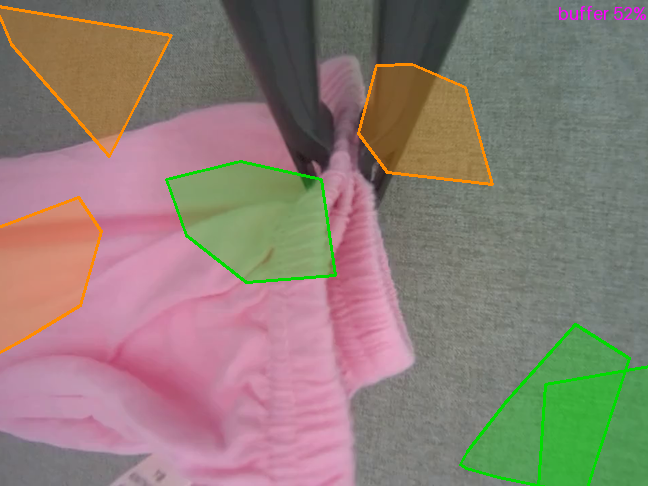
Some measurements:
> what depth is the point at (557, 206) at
4.5 inches
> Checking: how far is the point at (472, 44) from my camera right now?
5.0 inches
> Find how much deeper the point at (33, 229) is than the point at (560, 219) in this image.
2.3 inches
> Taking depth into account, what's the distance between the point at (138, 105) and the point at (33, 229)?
3.4 inches
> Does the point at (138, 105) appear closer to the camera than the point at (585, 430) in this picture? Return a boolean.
false
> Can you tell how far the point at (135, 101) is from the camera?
6.6 inches
